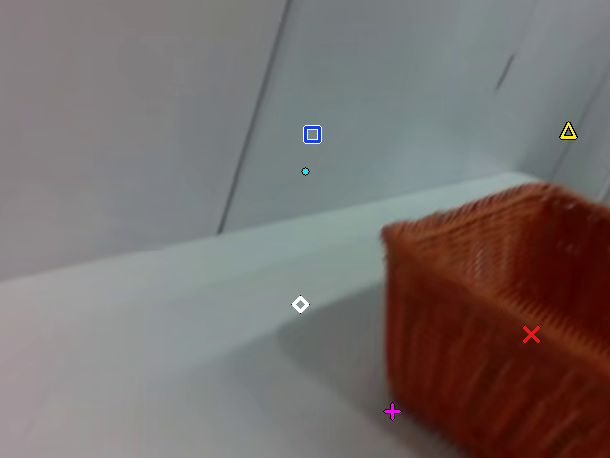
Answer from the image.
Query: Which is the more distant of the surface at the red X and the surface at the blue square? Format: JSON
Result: {"answer": "surface at the blue square"}
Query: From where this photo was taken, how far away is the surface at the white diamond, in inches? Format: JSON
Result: {"answer_in": 17.7}
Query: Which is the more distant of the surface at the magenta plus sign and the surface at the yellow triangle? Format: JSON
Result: {"answer": "surface at the yellow triangle"}
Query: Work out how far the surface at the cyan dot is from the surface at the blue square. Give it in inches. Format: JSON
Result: {"answer_in": 1.4}
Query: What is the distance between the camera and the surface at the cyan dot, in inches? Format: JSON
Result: {"answer_in": 21.2}
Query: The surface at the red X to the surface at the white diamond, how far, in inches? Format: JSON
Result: {"answer_in": 7.3}
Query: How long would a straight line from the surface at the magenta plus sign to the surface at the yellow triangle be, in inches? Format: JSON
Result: {"answer_in": 28.9}
